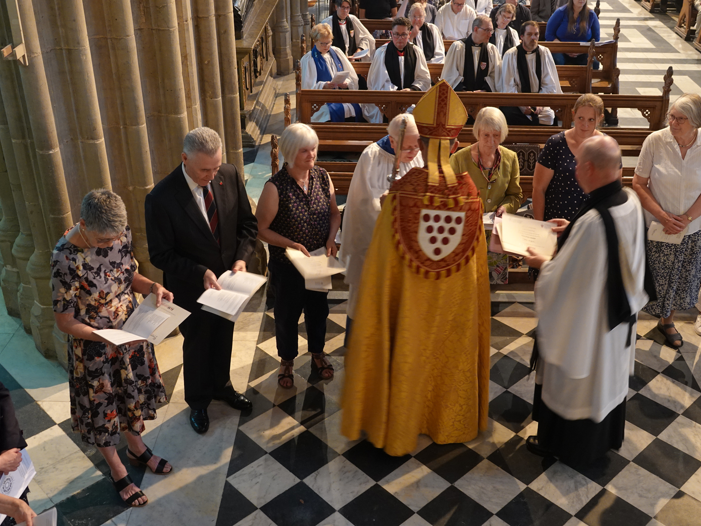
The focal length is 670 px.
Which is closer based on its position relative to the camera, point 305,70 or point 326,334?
point 326,334

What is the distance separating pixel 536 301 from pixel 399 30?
15.5 ft

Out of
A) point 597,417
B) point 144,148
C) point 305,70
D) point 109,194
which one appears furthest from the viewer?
point 305,70

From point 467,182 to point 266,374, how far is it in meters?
2.00

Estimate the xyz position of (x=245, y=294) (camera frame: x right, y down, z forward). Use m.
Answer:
(-0.53, 0.16, 3.40)

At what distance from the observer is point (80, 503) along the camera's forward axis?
343 cm

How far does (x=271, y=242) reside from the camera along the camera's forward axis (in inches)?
149

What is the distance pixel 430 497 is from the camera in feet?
11.4

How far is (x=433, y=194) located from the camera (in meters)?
3.13

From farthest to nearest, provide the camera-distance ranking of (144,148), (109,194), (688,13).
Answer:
(688,13), (144,148), (109,194)

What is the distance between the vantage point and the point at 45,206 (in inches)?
161

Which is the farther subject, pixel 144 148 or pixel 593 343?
pixel 144 148

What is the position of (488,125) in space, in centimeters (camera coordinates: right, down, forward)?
(84, -83, 404)

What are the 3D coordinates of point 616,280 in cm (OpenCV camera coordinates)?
(124, 8, 311)

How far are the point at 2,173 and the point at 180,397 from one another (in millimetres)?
2060

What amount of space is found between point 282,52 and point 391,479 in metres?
9.26

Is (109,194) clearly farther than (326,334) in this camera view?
No

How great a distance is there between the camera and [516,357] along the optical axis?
181 inches

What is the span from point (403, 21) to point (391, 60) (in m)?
0.42

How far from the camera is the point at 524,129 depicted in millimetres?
5858

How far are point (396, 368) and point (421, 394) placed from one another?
21cm

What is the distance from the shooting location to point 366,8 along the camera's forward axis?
35.9 feet

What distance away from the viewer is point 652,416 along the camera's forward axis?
13.2ft
